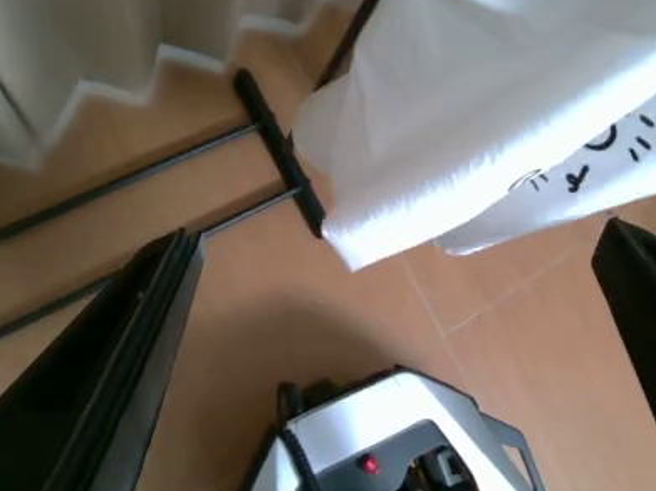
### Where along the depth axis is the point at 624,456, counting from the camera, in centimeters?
130 centimeters

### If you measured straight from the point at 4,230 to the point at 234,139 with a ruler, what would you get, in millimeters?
484 millimeters

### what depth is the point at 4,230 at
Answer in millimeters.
1072 millimeters

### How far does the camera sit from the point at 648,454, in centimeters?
132 centimeters

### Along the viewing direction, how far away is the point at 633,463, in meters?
1.30 meters

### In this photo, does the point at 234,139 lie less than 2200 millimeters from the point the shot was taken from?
Yes

